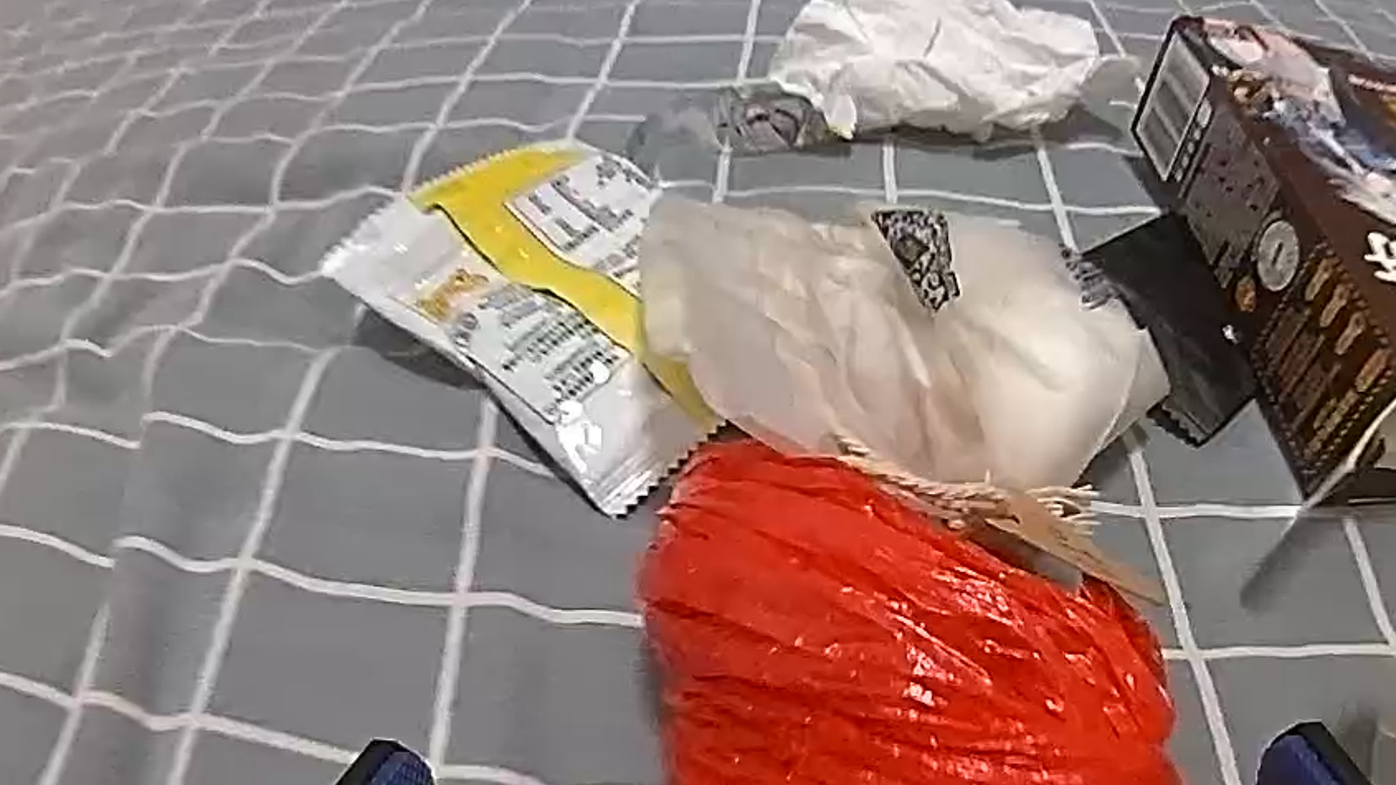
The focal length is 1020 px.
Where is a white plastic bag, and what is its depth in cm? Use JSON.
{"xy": [904, 333], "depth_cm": 20.0}
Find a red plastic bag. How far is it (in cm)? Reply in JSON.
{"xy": [904, 762], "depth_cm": 12.3}
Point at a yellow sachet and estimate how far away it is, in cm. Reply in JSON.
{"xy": [531, 265], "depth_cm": 23.6}
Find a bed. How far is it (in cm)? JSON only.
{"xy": [28, 316], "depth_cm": 23.6}
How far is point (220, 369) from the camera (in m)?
0.222
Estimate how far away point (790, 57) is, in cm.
30.1
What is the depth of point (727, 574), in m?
0.141
